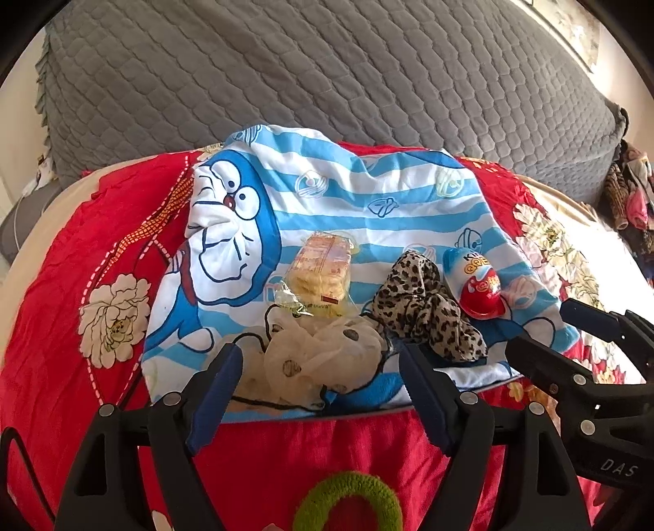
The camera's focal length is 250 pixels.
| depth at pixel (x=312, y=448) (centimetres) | 13.5 |
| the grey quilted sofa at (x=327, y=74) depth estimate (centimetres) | 33.3 |
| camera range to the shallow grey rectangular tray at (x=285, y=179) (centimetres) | No shallow grey rectangular tray visible |
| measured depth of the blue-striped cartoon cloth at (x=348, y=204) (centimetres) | 24.8 |
